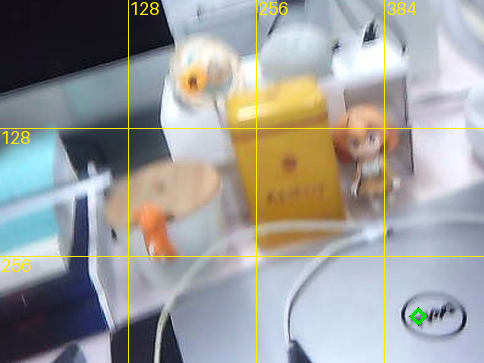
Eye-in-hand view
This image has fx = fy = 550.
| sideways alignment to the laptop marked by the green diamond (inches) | right by 4.8 |
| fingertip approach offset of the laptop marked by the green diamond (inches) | 7.5 |
